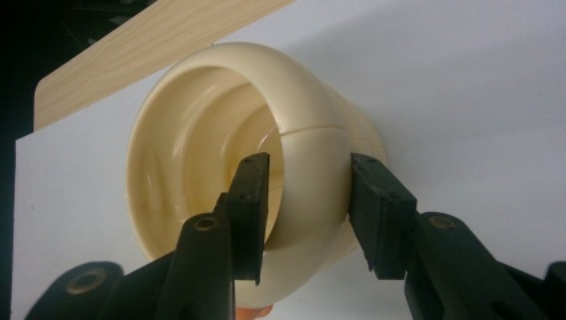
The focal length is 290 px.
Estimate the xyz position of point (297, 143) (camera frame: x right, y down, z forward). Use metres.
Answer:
(0.004, -0.004, 0.077)

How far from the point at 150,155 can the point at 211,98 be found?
36 millimetres

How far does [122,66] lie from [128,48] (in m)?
0.022

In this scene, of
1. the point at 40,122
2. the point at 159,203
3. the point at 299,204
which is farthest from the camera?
the point at 40,122

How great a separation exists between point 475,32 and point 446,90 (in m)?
0.031

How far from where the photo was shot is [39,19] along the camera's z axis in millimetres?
1054

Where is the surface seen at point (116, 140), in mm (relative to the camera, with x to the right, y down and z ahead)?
(-175, -20, 304)

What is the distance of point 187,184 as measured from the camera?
0.478 feet

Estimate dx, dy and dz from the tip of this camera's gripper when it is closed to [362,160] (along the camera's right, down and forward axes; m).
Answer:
(0.016, -0.006, -0.022)

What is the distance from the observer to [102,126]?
12.58 inches

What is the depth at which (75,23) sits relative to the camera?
112.1cm

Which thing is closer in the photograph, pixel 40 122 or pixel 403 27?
pixel 403 27

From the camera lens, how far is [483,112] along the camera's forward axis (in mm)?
144

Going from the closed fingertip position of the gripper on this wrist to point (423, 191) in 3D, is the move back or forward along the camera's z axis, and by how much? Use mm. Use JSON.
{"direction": "forward", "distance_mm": 43}

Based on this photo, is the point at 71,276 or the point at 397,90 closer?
the point at 71,276

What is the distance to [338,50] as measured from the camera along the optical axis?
186 mm

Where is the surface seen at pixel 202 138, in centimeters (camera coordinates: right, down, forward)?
(-4.1, -1.1, 14.7)

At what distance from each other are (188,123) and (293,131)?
0.074 metres

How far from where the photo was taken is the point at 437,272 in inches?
2.15

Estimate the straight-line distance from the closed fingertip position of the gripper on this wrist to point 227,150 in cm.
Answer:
6.7

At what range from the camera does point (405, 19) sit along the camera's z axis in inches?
6.51

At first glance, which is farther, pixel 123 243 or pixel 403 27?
pixel 123 243

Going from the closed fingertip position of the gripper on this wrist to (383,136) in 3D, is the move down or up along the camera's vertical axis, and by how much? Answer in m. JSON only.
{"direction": "up", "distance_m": 0.020}

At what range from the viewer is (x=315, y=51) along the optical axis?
0.639 ft

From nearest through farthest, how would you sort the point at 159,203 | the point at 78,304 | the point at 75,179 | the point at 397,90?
the point at 78,304 < the point at 159,203 < the point at 397,90 < the point at 75,179

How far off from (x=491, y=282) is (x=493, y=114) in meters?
0.121
